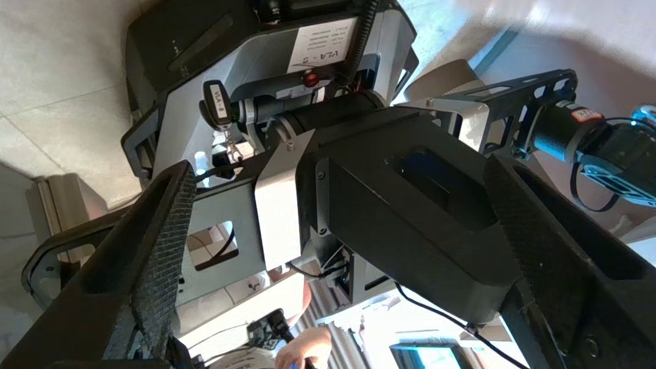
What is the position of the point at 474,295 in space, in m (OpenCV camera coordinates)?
(0.124, 0.095, 0.338)

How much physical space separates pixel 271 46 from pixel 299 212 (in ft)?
0.723

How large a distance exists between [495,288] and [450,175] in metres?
0.170

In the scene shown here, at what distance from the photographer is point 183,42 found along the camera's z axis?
0.533m

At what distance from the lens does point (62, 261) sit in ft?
1.196

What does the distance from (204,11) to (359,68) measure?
0.258 m

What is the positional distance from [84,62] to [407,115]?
599 millimetres

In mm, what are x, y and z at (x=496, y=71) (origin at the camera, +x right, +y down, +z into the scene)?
(612, -413, 1455)

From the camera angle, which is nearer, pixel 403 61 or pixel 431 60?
pixel 403 61

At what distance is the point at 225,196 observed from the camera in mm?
415

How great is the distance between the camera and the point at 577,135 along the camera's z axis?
1.961ft

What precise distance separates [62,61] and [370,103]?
55.4cm

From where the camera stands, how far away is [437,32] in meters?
1.184

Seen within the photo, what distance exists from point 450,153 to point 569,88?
1.085 ft

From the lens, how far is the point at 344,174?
0.445 meters

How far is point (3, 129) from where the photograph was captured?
736mm

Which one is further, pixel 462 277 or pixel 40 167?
pixel 40 167

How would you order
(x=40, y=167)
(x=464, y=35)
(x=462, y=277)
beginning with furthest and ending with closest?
(x=464, y=35) → (x=40, y=167) → (x=462, y=277)

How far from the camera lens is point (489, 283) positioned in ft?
1.075

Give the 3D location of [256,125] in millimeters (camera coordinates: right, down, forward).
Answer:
(-117, -96, 627)

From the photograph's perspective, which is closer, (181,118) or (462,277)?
(462,277)

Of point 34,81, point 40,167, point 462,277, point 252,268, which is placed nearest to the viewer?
point 462,277

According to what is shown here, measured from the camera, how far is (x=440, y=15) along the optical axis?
1.115 metres
